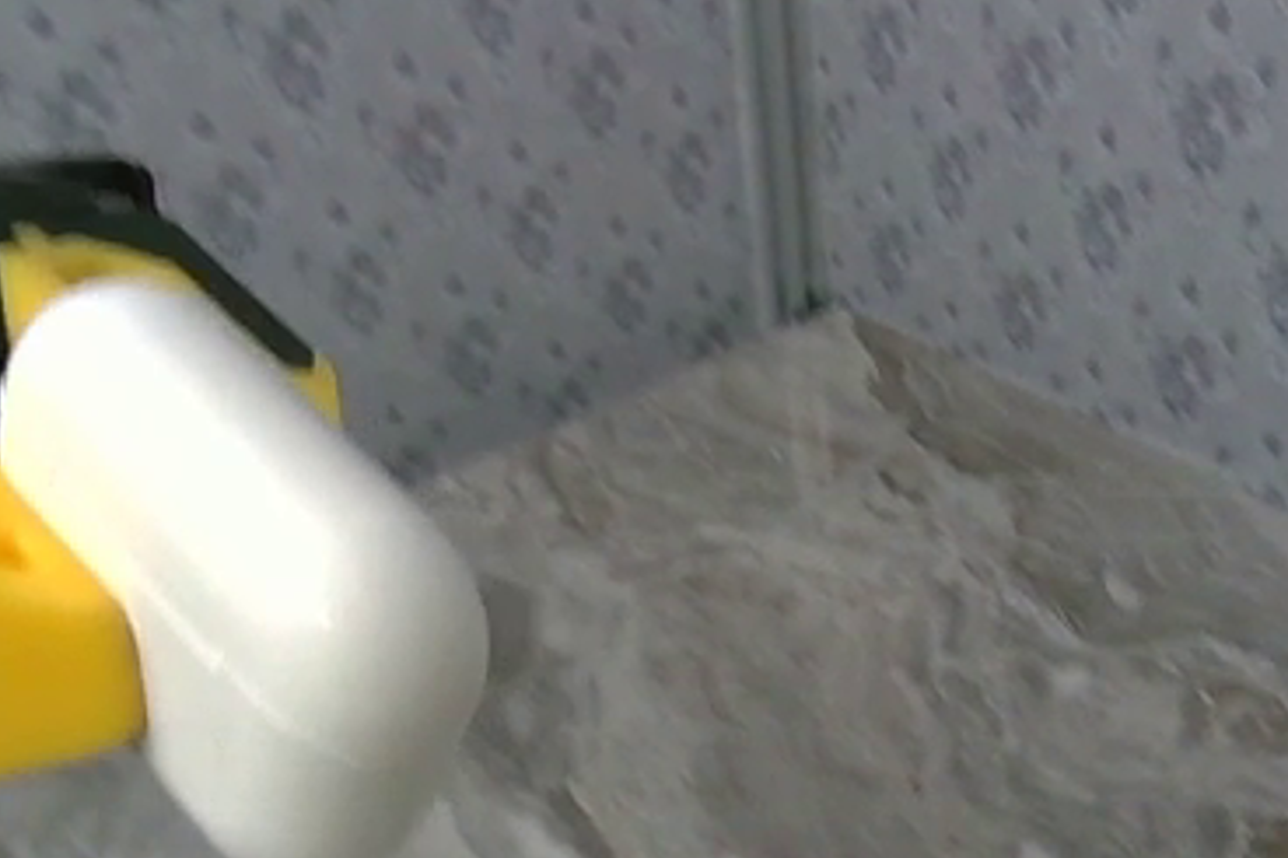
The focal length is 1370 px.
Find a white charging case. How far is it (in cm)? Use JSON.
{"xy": [302, 614], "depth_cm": 10.9}
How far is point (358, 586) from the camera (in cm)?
11.0
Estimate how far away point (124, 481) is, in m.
0.118
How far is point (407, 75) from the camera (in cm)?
74.6
